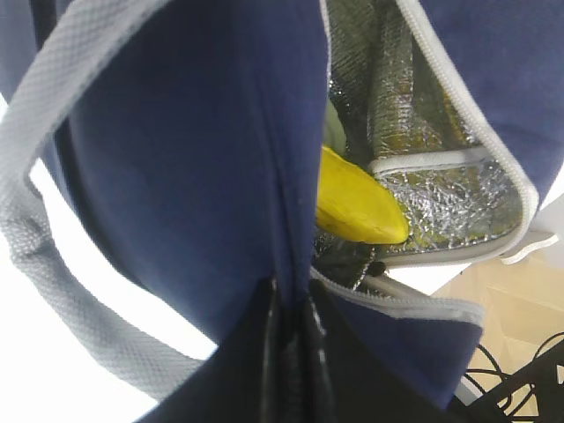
**Question:** So which is further, the point at (289, 278) or the point at (516, 389)?
**Answer:** My answer is the point at (516, 389).

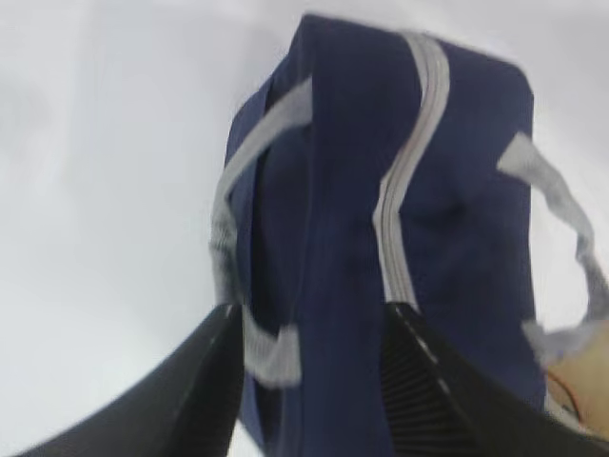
**Question:** So which is further, the point at (243, 439) or the point at (541, 138)?
**Answer:** My answer is the point at (541, 138).

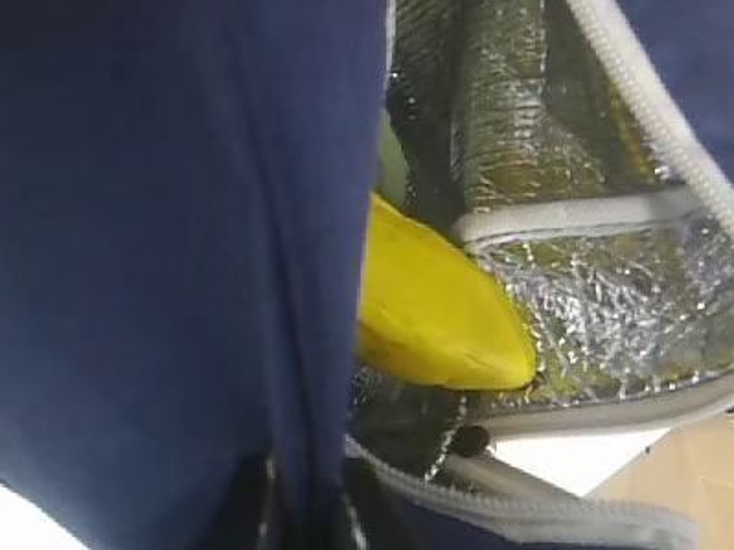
**Question:** So which is further, the point at (286, 528) or the point at (541, 457)?
**Answer:** My answer is the point at (541, 457).

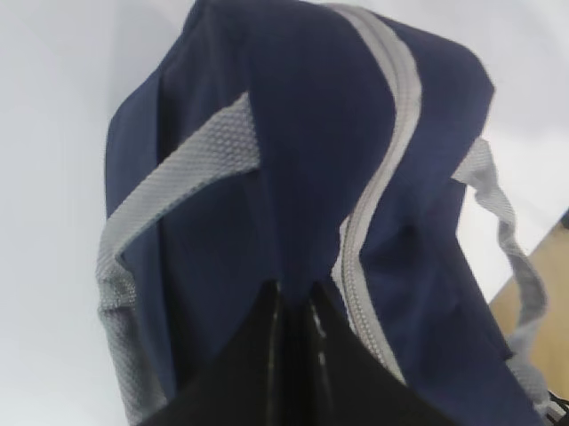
**Question:** So which is further, the point at (15, 244) or the point at (543, 226)?
**Answer:** My answer is the point at (543, 226).

